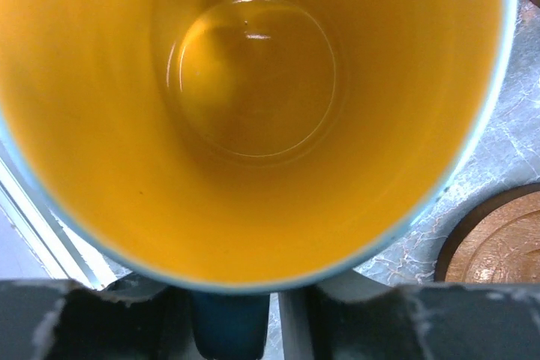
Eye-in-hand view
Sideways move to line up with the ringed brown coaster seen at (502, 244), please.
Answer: About 14.1 centimetres right, I think.
